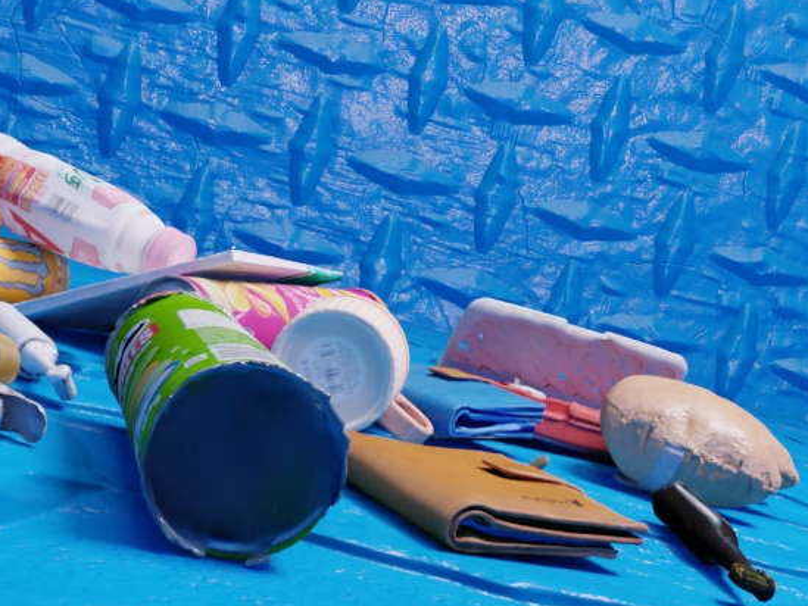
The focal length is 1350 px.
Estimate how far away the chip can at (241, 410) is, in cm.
55.1
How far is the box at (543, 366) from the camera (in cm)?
106.1
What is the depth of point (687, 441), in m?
0.94
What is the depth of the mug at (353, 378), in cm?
84.7
